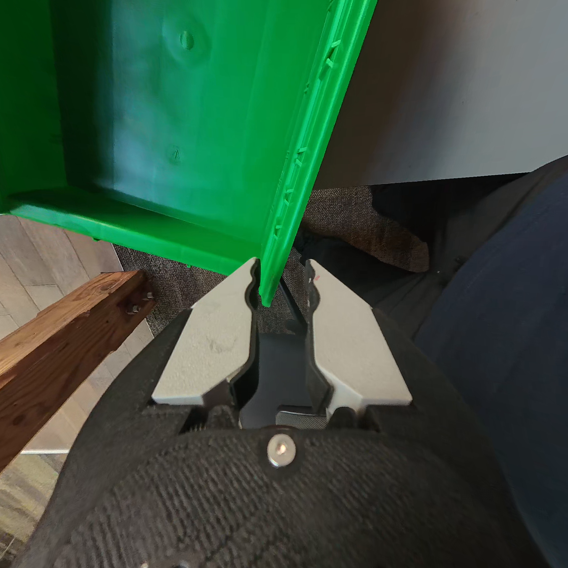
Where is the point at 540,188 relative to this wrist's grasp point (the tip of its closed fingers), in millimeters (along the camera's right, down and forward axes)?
(211, -63, 44)

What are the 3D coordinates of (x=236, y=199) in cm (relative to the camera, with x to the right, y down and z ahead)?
(-4.3, -7.6, 21.3)

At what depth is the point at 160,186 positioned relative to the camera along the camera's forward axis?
0.687 feet

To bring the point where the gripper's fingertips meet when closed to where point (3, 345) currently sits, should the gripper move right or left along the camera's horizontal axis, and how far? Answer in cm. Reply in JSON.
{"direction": "left", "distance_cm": 75.4}

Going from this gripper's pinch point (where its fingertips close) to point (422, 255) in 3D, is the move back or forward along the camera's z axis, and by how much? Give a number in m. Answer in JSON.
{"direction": "forward", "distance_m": 0.821}

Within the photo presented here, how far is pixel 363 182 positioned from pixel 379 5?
0.370 feet

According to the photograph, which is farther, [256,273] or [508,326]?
[508,326]

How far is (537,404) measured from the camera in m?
0.134

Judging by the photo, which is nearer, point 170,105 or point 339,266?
point 170,105

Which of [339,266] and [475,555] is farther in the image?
[339,266]

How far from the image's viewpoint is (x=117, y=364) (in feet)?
4.281

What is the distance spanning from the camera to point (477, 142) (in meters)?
0.200

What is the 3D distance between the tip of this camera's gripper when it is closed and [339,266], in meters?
0.388

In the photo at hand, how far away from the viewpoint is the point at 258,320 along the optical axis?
1.156 metres

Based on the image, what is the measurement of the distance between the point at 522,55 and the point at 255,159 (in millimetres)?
209

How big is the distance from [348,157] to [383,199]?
506mm

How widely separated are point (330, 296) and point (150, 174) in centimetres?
19.8

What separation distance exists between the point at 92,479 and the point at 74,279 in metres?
1.346

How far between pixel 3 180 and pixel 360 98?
0.272 meters

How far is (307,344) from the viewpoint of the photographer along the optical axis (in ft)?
0.275

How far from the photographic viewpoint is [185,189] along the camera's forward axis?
0.689 feet

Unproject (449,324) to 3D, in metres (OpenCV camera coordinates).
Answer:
(0.142, 0.034, 0.205)

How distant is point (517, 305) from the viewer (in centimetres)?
16.3

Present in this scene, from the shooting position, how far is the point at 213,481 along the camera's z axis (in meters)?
0.045

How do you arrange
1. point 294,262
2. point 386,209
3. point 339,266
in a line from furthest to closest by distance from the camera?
point 294,262, point 386,209, point 339,266

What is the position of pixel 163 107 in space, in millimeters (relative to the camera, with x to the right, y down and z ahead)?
(-94, -137, 185)

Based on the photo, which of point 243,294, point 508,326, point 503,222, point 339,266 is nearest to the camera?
point 243,294
